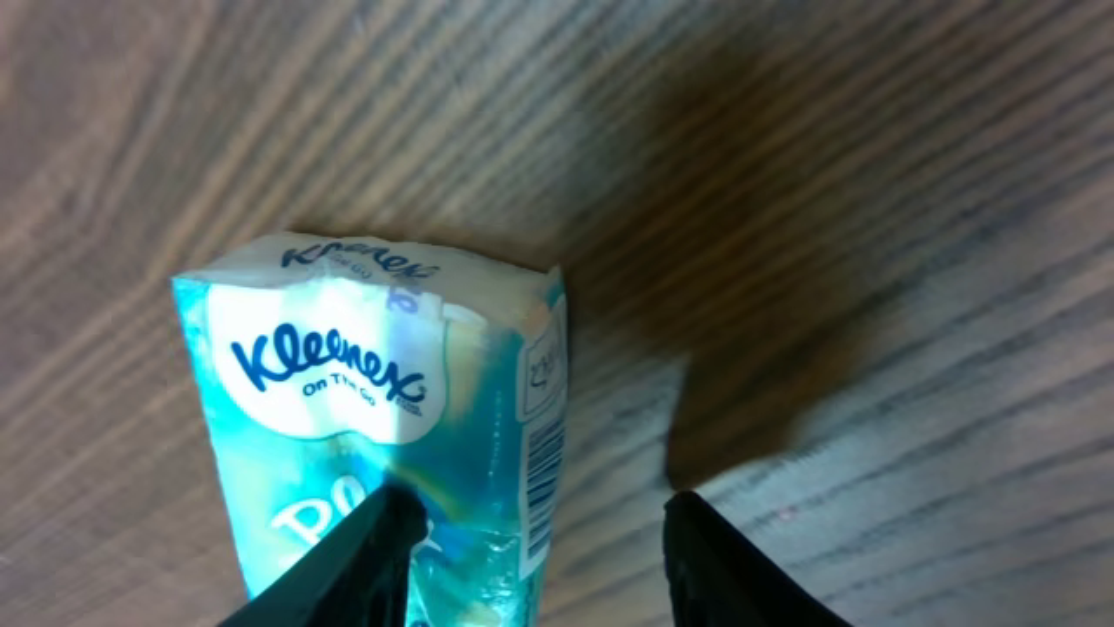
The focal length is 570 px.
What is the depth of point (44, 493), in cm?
14.8
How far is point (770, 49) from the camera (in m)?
0.072
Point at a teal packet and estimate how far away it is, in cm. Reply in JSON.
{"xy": [376, 347], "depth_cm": 7.9}
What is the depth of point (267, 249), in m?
0.093
